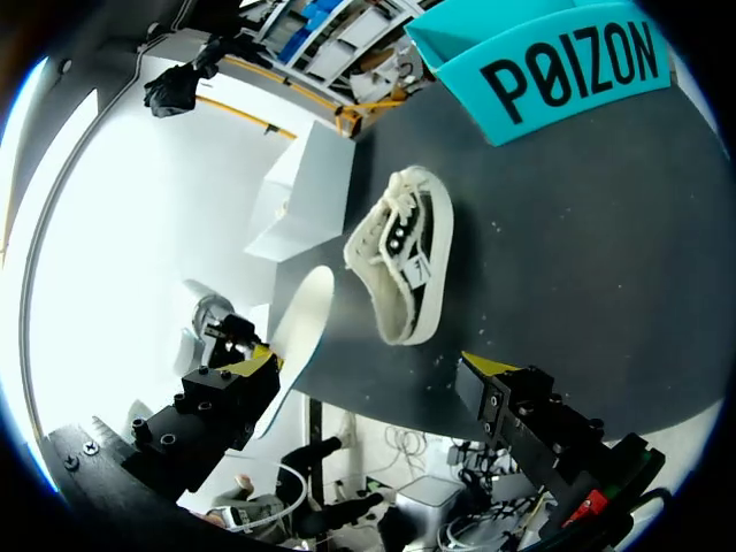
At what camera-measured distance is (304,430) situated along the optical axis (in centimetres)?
154.3

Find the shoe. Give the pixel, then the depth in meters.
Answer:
(404, 253), 0.284 meters

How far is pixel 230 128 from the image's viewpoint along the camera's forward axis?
1.450 m

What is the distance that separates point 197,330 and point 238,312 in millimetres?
1225

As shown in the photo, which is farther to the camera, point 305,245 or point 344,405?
point 305,245

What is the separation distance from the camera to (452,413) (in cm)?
25.4

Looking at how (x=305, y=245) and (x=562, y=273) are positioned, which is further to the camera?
(x=305, y=245)

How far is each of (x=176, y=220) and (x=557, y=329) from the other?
5.915 feet

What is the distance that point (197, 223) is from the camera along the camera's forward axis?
4.230 feet

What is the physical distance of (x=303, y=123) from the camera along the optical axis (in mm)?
1874

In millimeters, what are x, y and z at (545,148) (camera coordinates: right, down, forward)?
(232, -163, 225)

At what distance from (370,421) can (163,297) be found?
148.0 cm

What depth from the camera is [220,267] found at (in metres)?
1.368

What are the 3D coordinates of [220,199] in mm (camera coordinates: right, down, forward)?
(-1025, -506, 1403)

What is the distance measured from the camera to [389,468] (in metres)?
1.053

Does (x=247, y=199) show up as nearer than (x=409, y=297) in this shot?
No

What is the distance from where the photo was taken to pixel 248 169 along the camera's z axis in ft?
5.091

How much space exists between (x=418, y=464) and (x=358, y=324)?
1.060m
